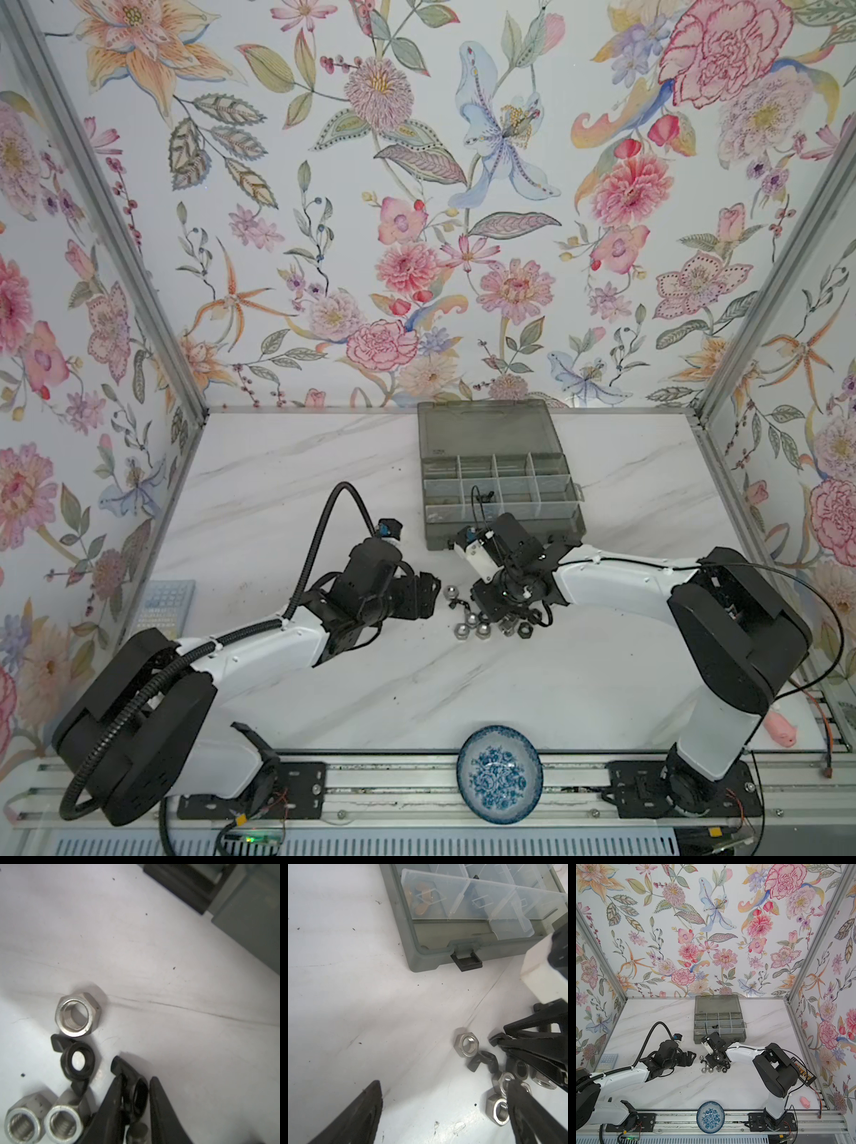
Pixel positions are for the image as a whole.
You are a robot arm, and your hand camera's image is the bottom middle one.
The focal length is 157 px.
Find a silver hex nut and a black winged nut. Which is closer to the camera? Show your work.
Silver hex nut: at (466, 1045), depth ≈ 17.2 cm
Black winged nut: at (495, 1039), depth ≈ 19.4 cm
Depths: 17.2 < 19.4
Closer to the camera: silver hex nut
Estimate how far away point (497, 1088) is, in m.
0.175
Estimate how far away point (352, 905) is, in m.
0.171
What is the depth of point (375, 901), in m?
0.183
